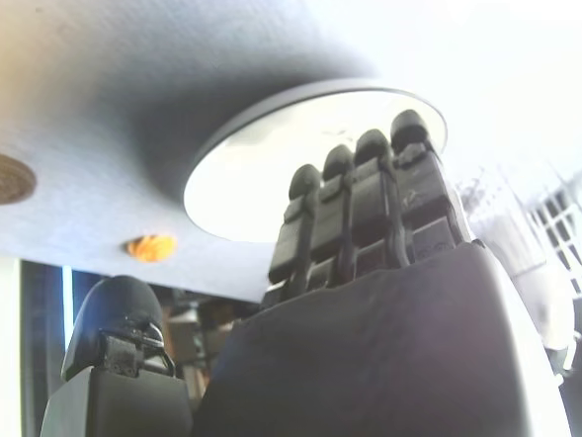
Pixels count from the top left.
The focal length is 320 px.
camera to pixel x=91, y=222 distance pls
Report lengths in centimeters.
approximately 26.6cm
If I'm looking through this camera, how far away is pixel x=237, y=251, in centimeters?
approximately 41.6cm
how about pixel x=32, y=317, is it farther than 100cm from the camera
no
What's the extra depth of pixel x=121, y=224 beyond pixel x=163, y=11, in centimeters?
approximately 14.4cm
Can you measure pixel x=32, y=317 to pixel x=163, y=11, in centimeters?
approximately 53.0cm
